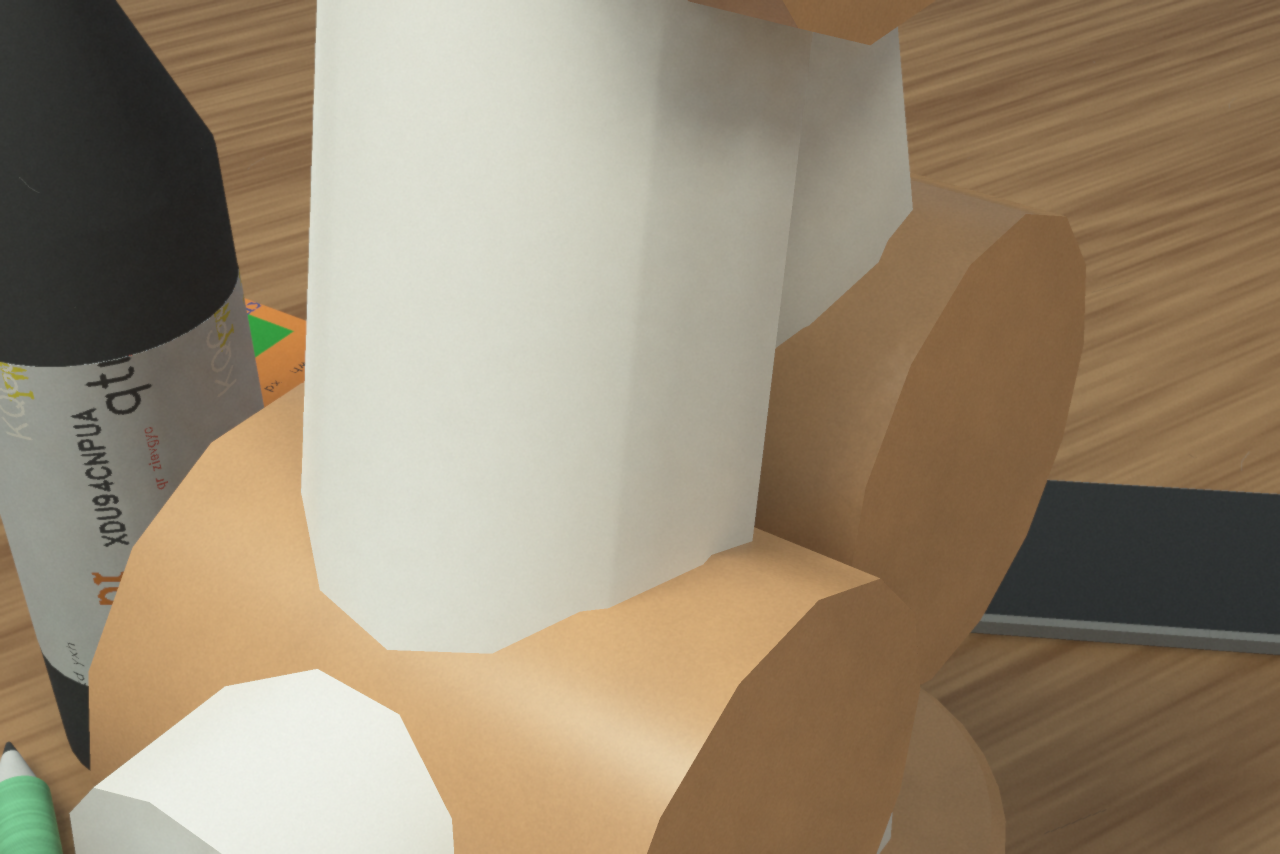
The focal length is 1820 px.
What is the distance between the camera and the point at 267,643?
1.011 ft

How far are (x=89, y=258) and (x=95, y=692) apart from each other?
0.143 meters

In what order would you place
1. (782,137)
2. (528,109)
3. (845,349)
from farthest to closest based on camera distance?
(845,349) → (782,137) → (528,109)

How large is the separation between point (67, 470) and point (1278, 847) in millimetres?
344

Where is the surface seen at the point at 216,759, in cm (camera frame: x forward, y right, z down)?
(28.7, -6.7, 5.2)

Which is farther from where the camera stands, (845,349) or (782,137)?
(845,349)

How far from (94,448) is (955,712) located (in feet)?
0.867

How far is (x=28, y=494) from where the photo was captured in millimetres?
477

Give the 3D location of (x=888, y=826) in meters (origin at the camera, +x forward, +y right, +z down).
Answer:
(0.463, 0.063, 0.102)

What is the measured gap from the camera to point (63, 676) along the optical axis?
52.1cm

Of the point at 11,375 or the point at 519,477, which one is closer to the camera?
the point at 519,477

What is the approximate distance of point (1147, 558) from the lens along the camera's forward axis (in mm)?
597

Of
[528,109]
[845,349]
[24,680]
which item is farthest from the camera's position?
[24,680]

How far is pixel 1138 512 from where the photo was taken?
2.024 feet

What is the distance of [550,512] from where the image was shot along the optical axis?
28.6 centimetres

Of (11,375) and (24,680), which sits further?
(24,680)

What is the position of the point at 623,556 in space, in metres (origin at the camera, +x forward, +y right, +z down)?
(0.291, -0.003, 0.021)

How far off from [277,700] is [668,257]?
9.7cm

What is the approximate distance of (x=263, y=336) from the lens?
0.613 meters

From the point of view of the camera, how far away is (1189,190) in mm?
817

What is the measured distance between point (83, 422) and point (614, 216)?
0.234 m

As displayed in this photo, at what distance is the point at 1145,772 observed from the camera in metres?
0.531

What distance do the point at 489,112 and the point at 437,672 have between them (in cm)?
9.0
